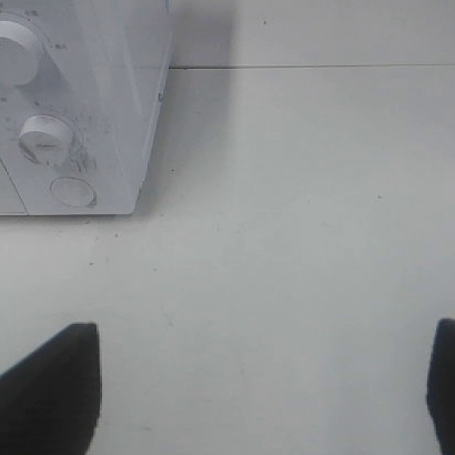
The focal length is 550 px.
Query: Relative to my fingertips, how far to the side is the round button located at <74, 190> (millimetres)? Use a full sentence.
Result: The left/right displacement of the round button located at <74, 190> relative to the tool tip is 151 millimetres to the left.
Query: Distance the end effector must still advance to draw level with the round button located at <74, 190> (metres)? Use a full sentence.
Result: The axial distance from the jaws to the round button located at <74, 190> is 0.342 metres.
